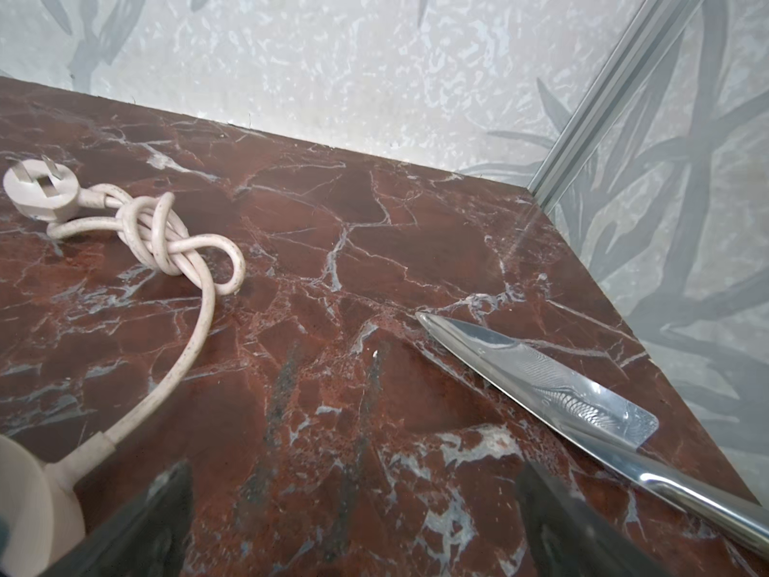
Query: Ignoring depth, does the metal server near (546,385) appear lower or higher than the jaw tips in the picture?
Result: higher
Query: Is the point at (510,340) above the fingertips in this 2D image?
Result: yes
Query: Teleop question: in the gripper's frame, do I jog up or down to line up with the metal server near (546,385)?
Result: down
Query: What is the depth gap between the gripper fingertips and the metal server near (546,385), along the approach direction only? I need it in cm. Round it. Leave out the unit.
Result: 9
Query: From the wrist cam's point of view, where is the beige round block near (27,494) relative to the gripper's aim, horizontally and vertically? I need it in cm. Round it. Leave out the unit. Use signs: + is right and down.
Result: -11, 2
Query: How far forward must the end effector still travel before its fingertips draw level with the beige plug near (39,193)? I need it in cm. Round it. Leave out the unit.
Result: 15
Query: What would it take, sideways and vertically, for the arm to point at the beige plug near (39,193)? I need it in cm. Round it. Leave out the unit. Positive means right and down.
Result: -19, -5
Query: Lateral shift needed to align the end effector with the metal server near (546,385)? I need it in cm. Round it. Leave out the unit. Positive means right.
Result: 12
